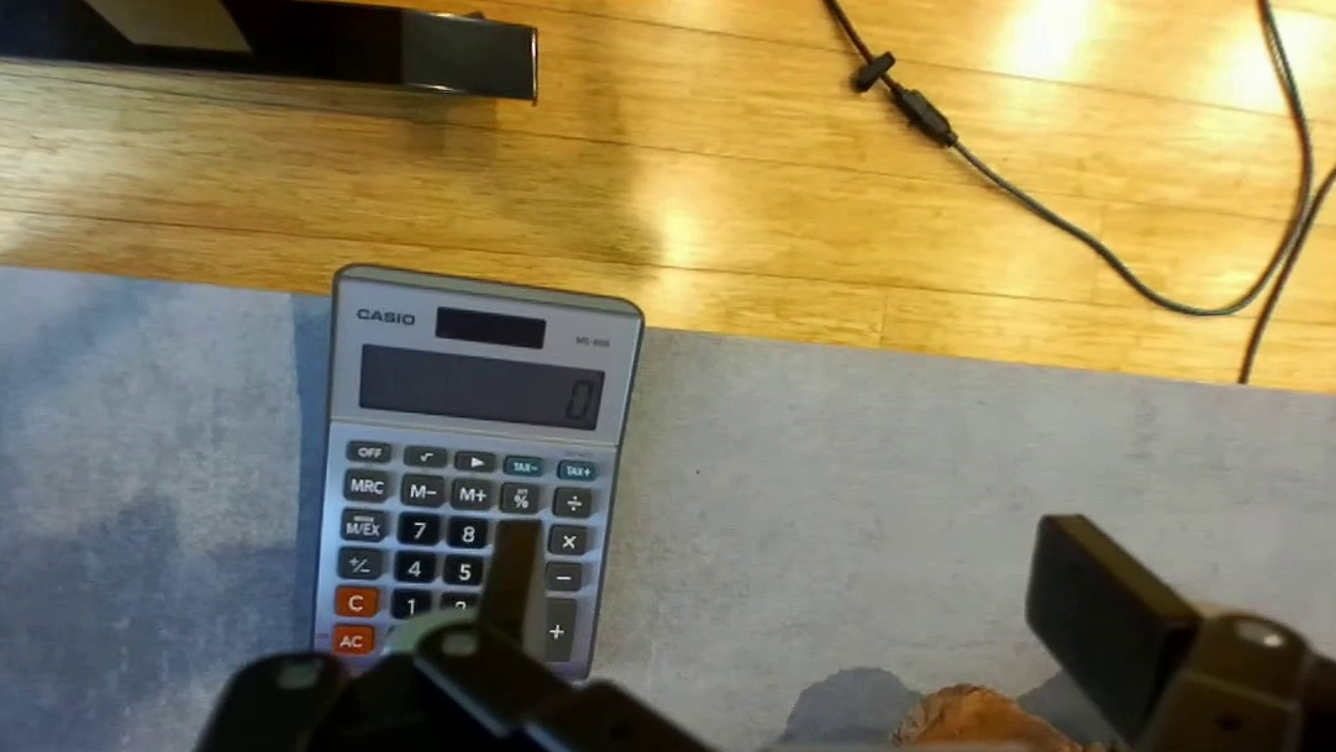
**Question:** I'm curious how wide the display is. A rough figure will do. Spell it out.
**Answer:** two centimetres

**Question:** How long does the display measure from end to end? A rough figure will do. Spell it out.
**Answer:** eight centimetres

